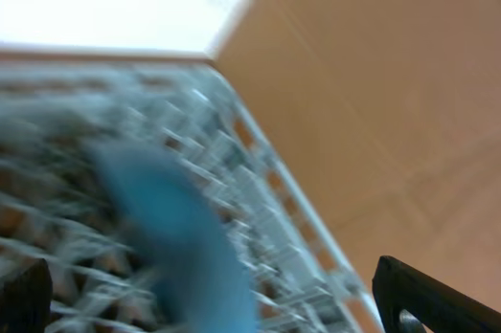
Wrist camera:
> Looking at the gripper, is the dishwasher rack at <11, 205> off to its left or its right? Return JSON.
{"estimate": "left"}
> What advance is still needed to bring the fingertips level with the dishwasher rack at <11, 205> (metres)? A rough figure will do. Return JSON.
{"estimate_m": 0.18}
